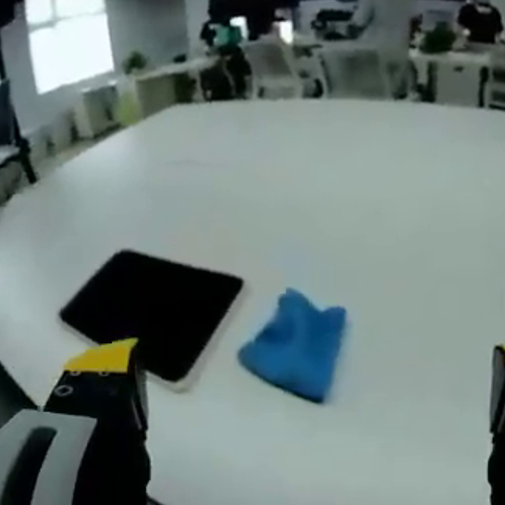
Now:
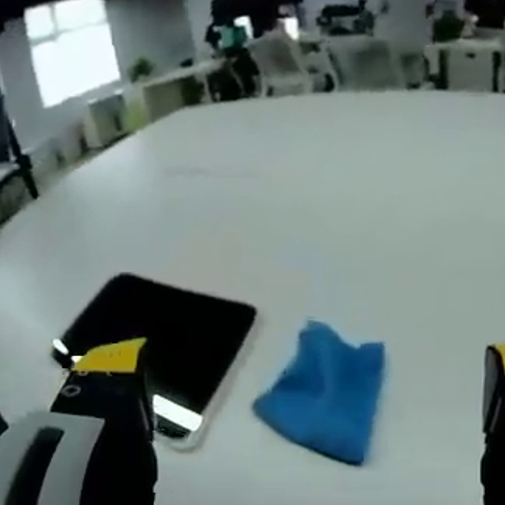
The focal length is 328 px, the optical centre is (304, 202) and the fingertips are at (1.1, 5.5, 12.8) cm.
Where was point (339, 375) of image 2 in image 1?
[308, 332]
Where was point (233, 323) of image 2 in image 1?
[223, 293]
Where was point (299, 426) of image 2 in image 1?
[273, 370]
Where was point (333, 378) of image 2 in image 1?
[303, 334]
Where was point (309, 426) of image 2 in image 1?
[282, 370]
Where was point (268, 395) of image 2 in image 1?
[251, 344]
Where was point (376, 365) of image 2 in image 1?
[338, 326]
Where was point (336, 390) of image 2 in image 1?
[305, 343]
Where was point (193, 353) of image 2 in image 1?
[187, 317]
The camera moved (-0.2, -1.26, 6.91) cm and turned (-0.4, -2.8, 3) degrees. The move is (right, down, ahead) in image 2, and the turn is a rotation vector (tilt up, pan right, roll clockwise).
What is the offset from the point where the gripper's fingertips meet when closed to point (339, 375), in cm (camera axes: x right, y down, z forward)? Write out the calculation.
In image 1: (308, 332)
Lens distortion: too large to triangulate
Depth ≈ 22.7 cm
Right of the camera ≈ 2.7 cm
Down from the camera ≈ 13.4 cm
Offset = (right, down, depth) - fingertips = (2.7, 13.4, 22.7) - (1.1, 5.5, 12.8) = (1.6, 7.9, 9.9) cm
Between the fingers? no
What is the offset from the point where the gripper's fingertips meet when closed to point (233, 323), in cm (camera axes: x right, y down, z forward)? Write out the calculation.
In image 1: (223, 293)
Lens distortion: too large to triangulate
Depth ≈ 29.8 cm
Right of the camera ≈ -6.8 cm
Down from the camera ≈ 11.8 cm
Offset = (right, down, depth) - fingertips = (-6.8, 11.8, 29.8) - (1.1, 5.5, 12.8) = (-7.9, 6.3, 17.0) cm
Between the fingers? no
